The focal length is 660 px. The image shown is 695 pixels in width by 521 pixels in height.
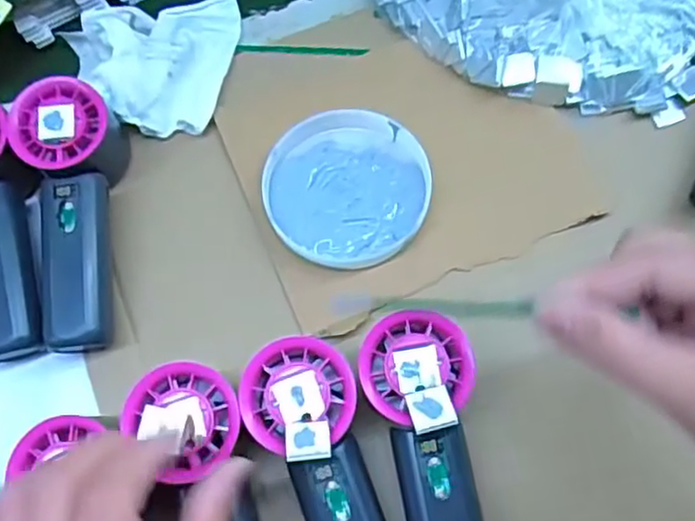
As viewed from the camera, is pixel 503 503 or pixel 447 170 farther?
pixel 447 170

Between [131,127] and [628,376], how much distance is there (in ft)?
1.09

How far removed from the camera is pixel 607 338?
0.24m

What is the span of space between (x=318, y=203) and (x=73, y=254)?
0.14 meters

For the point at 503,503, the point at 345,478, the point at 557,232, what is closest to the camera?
the point at 345,478

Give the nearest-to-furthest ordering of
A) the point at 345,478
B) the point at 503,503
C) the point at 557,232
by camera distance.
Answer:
the point at 345,478 → the point at 503,503 → the point at 557,232

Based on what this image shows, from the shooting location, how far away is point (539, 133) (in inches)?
16.96

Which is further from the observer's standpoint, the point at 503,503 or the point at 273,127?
the point at 273,127

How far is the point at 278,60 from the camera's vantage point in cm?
45.6

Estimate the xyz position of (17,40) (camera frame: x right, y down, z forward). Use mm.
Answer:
(-233, -155, 468)

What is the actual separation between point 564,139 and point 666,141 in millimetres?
64

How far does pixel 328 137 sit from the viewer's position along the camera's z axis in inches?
16.66

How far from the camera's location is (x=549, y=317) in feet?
0.84

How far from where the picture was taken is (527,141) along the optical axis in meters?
0.43

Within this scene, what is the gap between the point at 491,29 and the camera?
16.86 inches

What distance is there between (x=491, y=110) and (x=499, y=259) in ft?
0.34

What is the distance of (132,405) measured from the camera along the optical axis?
323 mm

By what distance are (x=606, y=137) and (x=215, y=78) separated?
259 mm

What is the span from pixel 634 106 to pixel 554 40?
2.65 inches

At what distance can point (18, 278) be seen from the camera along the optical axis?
1.247ft

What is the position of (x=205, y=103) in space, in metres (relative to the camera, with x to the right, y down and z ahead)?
(-0.093, -0.103, 0.435)

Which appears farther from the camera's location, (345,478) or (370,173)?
(370,173)

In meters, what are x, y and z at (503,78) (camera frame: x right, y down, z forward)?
(0.101, -0.118, 0.429)
